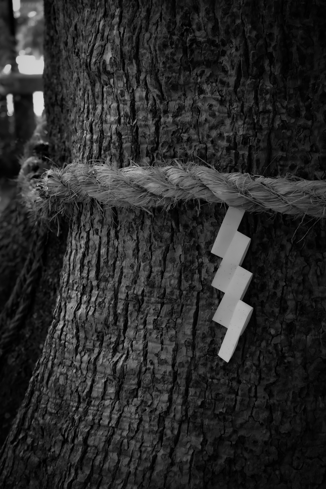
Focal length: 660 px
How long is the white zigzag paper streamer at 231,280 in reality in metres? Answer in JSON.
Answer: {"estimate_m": 0.29}
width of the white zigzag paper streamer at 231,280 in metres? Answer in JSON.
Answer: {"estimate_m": 0.07}
